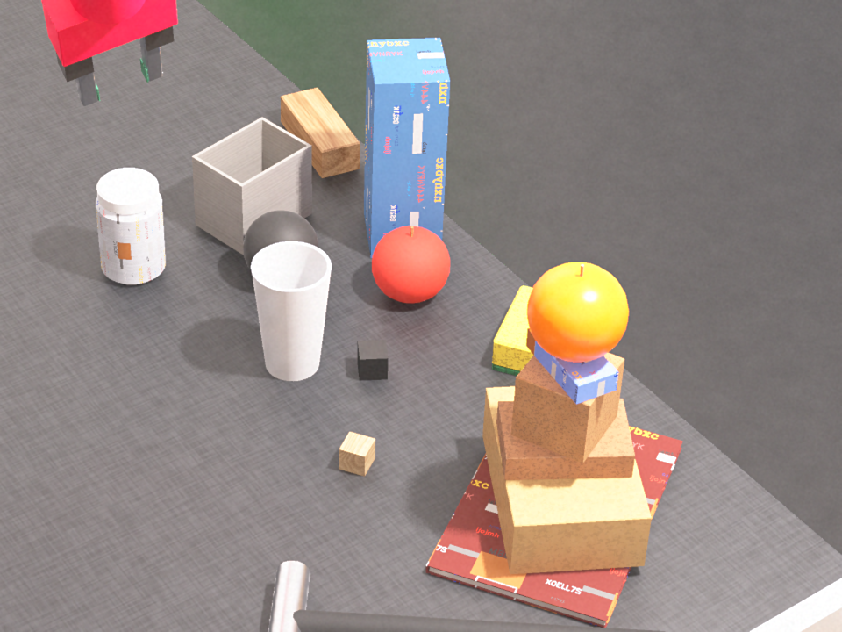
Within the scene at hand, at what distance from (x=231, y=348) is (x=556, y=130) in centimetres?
197.0

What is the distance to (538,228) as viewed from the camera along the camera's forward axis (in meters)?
3.481

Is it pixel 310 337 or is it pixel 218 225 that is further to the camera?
pixel 218 225

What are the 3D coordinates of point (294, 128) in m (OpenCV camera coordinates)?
(-0.130, -0.192, 2.062)

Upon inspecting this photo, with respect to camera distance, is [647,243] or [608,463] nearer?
[608,463]

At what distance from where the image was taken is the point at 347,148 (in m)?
2.015

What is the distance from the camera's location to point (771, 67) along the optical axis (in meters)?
3.899

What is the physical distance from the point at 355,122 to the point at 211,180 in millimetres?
1821

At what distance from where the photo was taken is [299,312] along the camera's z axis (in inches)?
68.14

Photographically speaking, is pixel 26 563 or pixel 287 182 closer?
pixel 26 563

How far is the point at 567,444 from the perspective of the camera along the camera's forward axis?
158.8cm

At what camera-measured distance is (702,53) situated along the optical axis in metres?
3.927

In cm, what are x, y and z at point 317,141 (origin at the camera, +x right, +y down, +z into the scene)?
(-10.3, -17.5, 201.5)

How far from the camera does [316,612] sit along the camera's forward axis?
1.552 m

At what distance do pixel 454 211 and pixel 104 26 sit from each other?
6.399 ft

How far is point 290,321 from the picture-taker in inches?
68.39

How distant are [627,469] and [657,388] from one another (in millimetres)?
1577
